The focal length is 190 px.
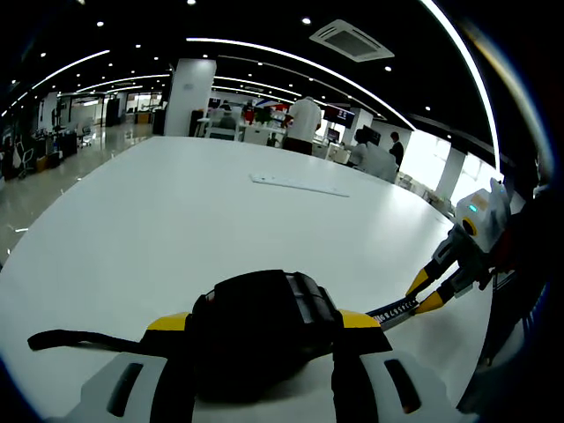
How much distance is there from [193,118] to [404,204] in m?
5.03

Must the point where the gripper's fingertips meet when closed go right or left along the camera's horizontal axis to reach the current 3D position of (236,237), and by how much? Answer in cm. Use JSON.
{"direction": "left", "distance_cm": 5.1}

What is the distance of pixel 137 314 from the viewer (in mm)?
118

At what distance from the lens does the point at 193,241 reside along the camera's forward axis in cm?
21.5

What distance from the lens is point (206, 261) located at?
19.4 cm

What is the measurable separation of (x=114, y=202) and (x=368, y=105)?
6905 mm

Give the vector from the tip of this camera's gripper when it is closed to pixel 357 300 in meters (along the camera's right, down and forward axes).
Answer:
(0.094, 0.030, 0.072)

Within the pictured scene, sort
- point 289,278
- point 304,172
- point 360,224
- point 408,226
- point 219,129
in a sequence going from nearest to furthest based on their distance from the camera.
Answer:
1. point 289,278
2. point 360,224
3. point 408,226
4. point 304,172
5. point 219,129

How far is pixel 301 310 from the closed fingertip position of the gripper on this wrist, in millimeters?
46

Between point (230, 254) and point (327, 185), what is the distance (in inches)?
15.89

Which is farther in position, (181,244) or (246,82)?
(246,82)

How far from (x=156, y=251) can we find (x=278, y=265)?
144mm

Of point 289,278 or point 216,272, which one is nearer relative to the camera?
point 289,278

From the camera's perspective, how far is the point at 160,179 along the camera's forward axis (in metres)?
0.34

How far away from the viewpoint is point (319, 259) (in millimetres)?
239

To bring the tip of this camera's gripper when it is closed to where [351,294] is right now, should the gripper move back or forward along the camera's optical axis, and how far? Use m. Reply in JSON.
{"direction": "forward", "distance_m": 0.079}

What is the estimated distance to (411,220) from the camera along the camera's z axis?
0.48 m

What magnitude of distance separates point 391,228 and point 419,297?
0.22 meters

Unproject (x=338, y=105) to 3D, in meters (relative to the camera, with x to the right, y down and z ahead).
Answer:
(2.441, -4.413, 5.646)

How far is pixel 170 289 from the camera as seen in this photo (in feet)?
0.50

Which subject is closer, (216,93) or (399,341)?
(399,341)

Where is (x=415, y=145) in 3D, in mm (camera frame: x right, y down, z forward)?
(4654, -2559, 4419)

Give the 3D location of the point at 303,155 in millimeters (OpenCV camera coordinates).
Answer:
(148, -333, 862)

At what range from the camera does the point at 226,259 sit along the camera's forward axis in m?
0.20

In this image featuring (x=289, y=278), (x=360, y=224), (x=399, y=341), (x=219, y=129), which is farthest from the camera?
(x=219, y=129)

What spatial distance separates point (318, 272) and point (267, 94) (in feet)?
22.45

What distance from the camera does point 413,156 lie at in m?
4.53
